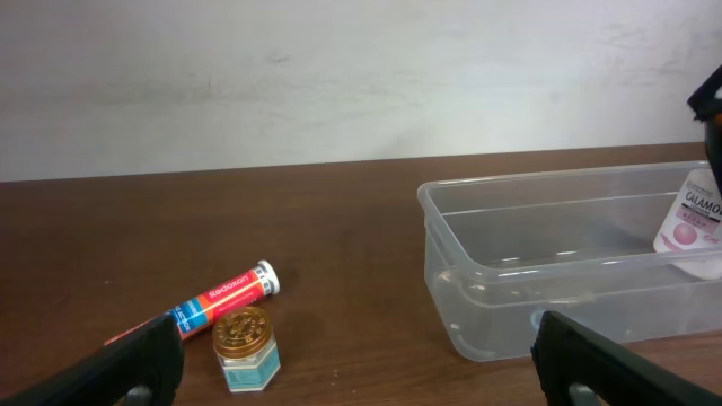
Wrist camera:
<question>Which object is closer to the gripper's fingertips in 3D space, the container @ (539, 237) or the bottle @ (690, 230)?
(A) the bottle (B) the container</question>
<answer>B</answer>
<question>As the camera sees it, how much left or right, up or down, and forward or back does the bottle @ (690, 230) need to travel to get to the small gold-lidded jar @ (244, 342)?
(A) 38.7 centimeters left, then 6.7 centimeters up, then 9.7 centimeters back (B) 38.7 centimeters right, then 6.7 centimeters down, then 9.7 centimeters back (C) 38.7 centimeters left, then 6.7 centimeters down, then 9.7 centimeters back (D) 38.7 centimeters right, then 6.7 centimeters up, then 9.7 centimeters back</question>
<answer>C</answer>
